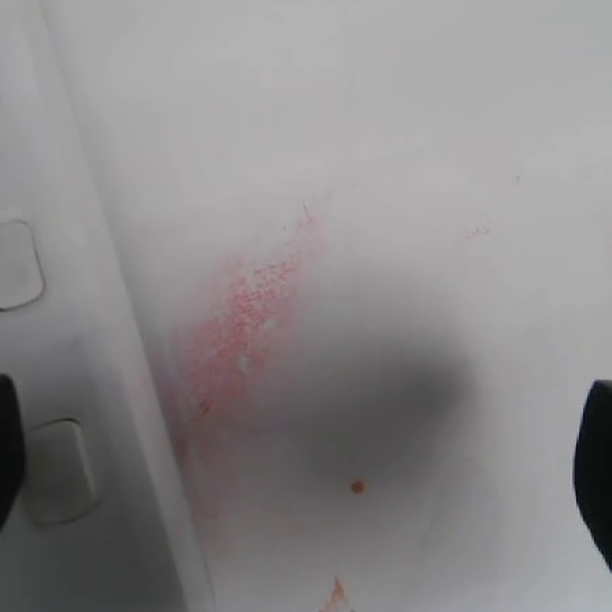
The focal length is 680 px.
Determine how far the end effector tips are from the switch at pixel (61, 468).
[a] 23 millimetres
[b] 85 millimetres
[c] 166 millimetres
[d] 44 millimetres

d

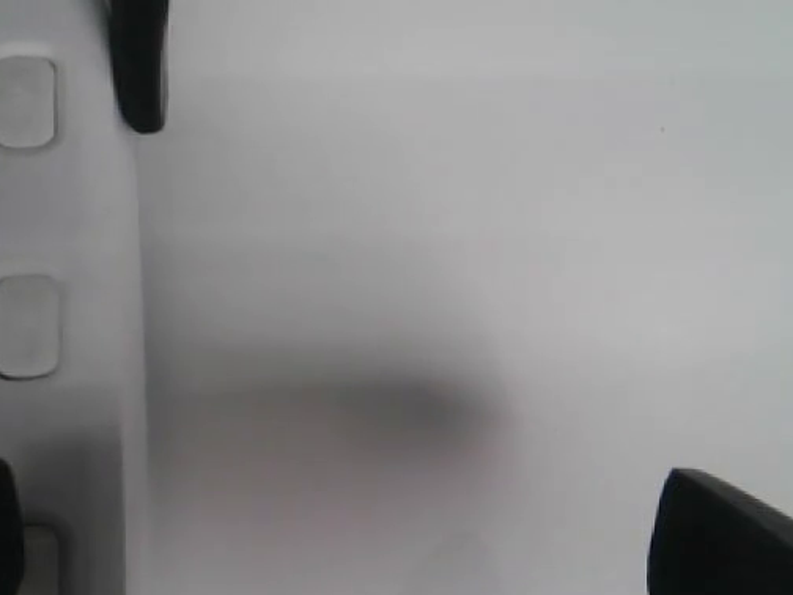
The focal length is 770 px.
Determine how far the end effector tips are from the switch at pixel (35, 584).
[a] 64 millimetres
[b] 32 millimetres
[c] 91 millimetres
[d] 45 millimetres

d

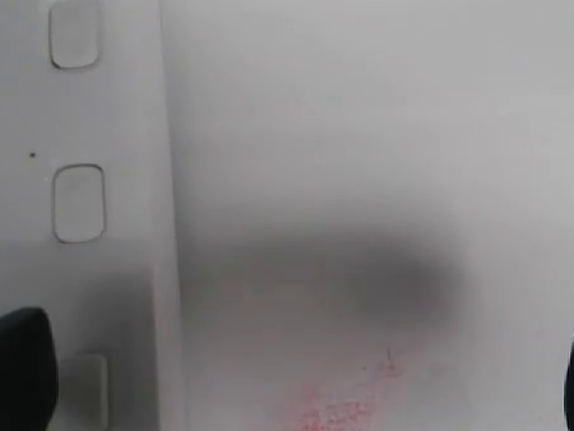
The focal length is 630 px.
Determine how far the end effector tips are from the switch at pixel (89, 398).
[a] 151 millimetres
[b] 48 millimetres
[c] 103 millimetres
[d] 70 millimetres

b

